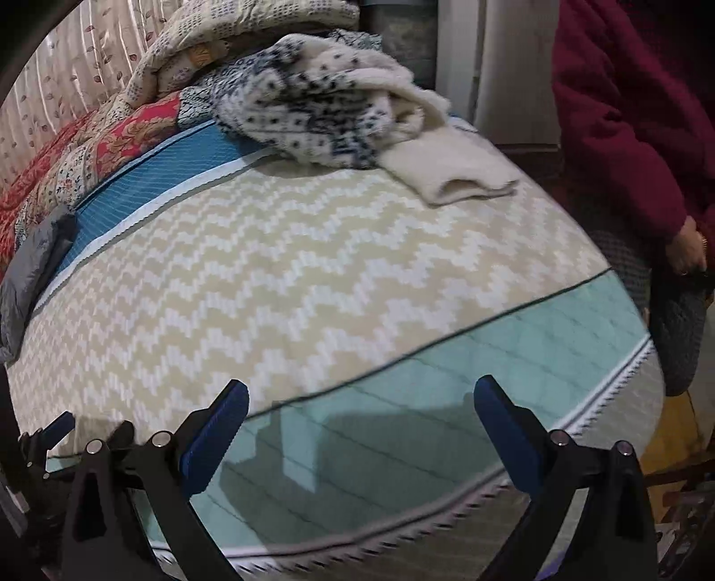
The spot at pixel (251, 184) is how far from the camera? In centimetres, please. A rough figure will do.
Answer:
27 centimetres
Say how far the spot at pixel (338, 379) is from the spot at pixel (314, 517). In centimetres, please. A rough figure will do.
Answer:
8 centimetres
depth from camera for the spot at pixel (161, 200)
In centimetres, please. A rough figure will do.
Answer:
29 centimetres
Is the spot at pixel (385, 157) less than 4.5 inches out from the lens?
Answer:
no
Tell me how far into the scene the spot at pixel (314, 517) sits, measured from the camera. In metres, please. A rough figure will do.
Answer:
0.11 metres
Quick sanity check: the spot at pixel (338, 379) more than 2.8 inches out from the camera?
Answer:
yes
